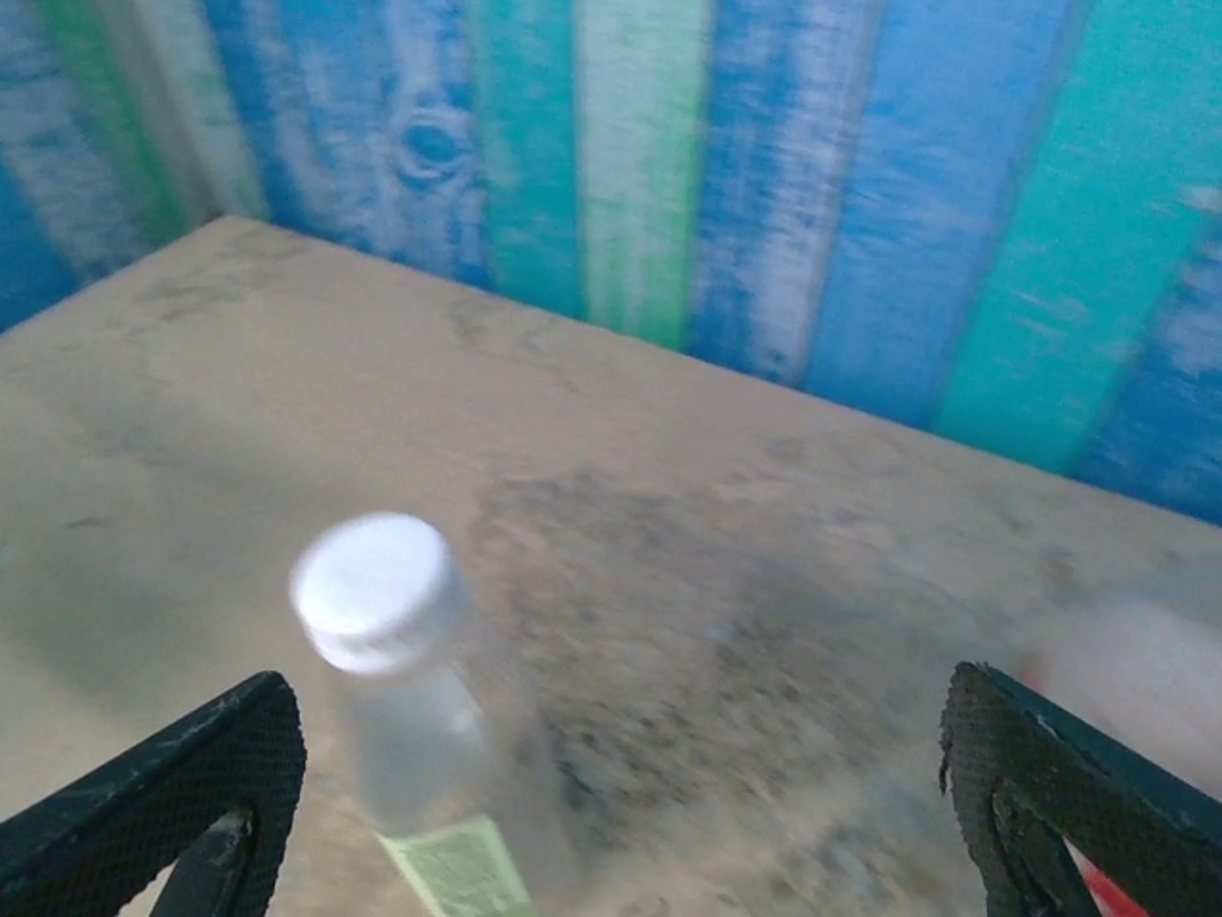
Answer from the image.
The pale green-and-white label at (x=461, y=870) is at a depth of 24.0 cm.
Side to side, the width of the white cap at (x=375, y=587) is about 3.8 cm.
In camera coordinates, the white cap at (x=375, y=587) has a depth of 18.2 cm.
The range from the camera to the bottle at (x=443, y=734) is 20.0 cm.
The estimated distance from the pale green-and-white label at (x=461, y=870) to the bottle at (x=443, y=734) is 7.1 cm.
